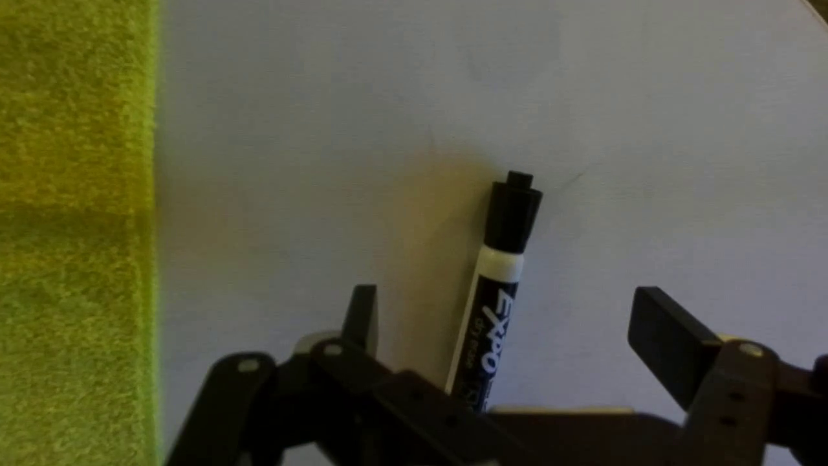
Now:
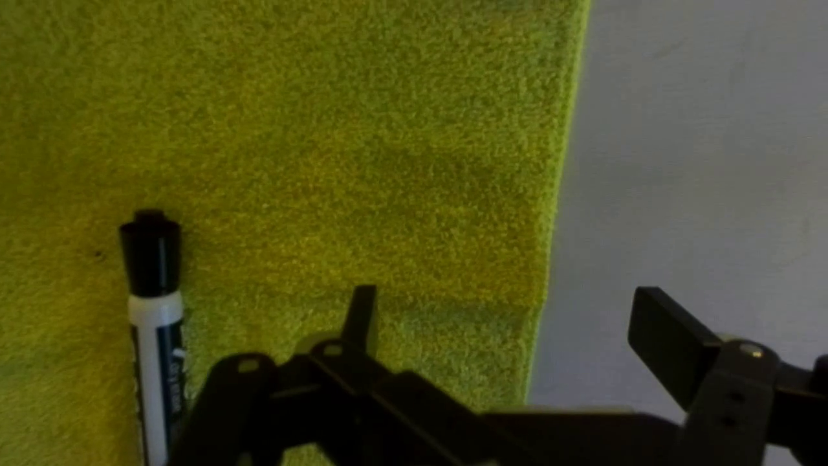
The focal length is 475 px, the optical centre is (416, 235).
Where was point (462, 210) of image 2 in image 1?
[31, 96]
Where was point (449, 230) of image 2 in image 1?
[15, 120]
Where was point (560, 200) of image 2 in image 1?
[155, 92]
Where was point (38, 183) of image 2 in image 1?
out of view
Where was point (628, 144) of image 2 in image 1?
[223, 32]
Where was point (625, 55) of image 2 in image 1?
out of view
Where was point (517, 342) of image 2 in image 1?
[127, 259]
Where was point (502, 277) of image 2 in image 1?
[91, 180]
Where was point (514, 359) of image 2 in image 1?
[126, 281]
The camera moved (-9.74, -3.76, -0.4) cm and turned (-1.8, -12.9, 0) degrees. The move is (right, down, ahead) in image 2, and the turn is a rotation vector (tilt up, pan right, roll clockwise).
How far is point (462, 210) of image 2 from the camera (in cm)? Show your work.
Same point in image 1: (31, 96)
Lens distortion: small
With the camera's turn undone = (31, 96) rotated by (1.8, 12.9, 0) degrees = (181, 100)
Disparity in x = 181 - 462 = -281 px
Pixels from centre = 181 - 416 = -235 px
Depth = (focal length * move right - pixels from centre * move ahead) / disparity = (475 * (-9.74) - (-235) * (-0.4)) / (-281) = (-4626.5 - 94) / (-281) = -4720.5 / (-281) = 16.8 cm
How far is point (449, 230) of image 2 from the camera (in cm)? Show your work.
Same point in image 1: (15, 120)
Lens distortion: small
With the camera's turn undone = (15, 120) rotated by (1.8, 12.9, 0) degrees = (169, 121)
Disparity in x = 169 - 449 = -280 px
Pixels from centre = 169 - 416 = -247 px
Depth = (focal length * move right - pixels from centre * move ahead) / disparity = (475 * (-9.74) - (-247) * (-0.4)) / (-280) = (-4626.5 - 98.8) / (-280) = -4725.3 / (-280) = 16.9 cm
